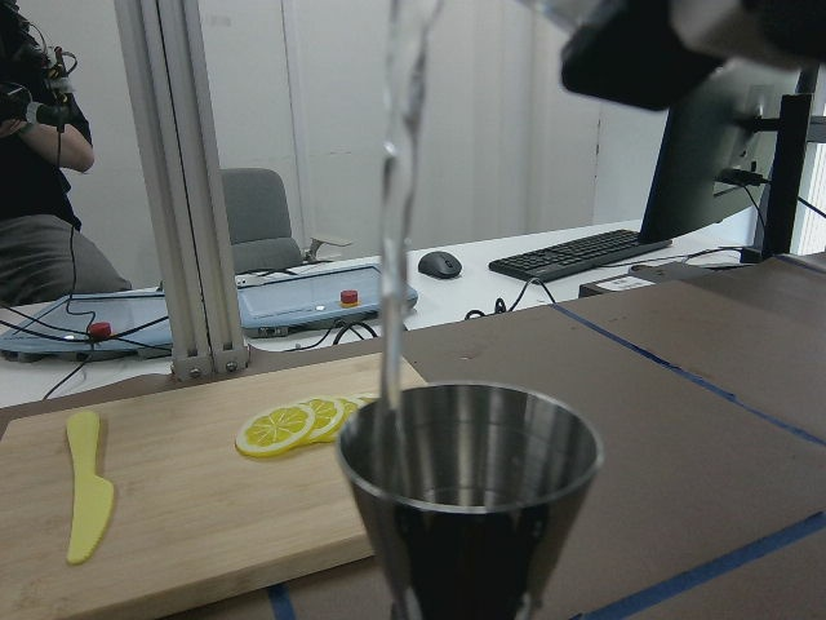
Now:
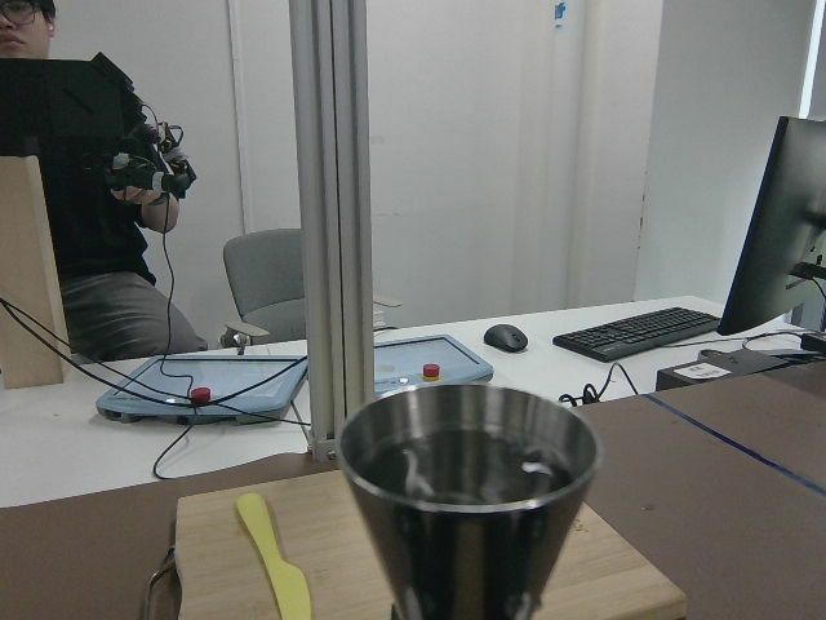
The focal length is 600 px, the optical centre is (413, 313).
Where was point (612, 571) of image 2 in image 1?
hidden
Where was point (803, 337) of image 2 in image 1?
[742, 251]
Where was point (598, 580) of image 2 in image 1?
hidden
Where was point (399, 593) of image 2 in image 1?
on the gripper
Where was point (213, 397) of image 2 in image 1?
[114, 331]
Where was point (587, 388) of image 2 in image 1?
[498, 302]
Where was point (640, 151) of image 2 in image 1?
hidden
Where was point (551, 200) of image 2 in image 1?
[508, 132]
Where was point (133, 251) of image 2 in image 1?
[52, 193]
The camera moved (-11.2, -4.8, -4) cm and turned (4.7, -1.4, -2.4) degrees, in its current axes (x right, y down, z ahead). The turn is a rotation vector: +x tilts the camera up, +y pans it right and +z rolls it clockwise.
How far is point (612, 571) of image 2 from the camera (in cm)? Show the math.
In image 1: hidden, so can't triangulate
Estimated depth ≈ 42.9 cm
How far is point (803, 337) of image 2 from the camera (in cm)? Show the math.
In image 1: (742, 251)
Lens distortion: small
Corrected for the turn = (742, 251) rotated by (-4.7, 1.4, 2.4) degrees = (761, 314)
Disparity in x = 761 − 803 = -42 px
Pixels from centre = 761 − 413 = 348 px
Depth = (focal length × move right − pixels from centre × move ahead) / disparity = (600 × (-11.2) − 348 × (-4)) / (-42) = (-6720 − (-1392)) / (-42) = -5328 / (-42) = 126.9 cm
